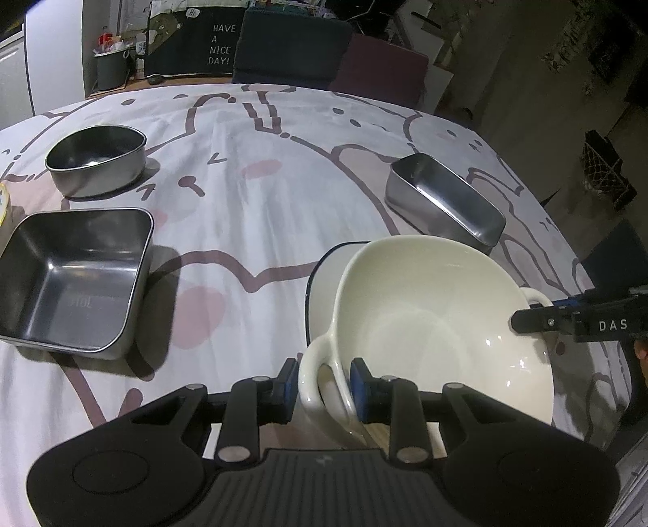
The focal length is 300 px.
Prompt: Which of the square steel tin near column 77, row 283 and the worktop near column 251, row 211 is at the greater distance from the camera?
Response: the worktop

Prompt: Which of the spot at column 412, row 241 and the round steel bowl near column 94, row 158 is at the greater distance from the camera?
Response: the round steel bowl near column 94, row 158

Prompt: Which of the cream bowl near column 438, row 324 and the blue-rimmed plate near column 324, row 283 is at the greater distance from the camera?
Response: the cream bowl

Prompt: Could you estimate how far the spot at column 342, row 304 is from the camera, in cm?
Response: 16.3 centimetres

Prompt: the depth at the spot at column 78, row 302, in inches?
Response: 6.8 inches

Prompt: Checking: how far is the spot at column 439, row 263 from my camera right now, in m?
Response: 0.210 metres

